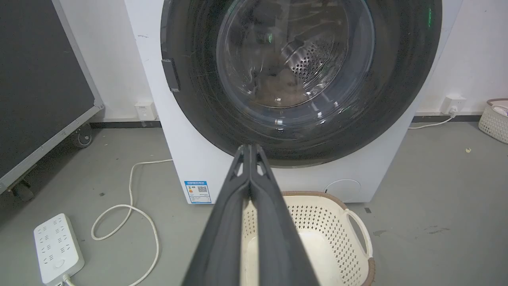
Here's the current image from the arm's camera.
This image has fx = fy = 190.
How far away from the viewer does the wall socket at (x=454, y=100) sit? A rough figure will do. 0.96 metres
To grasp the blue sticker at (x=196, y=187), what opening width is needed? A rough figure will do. 0.07 metres
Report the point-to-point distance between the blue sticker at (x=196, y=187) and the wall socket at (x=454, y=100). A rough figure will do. 1.33 metres
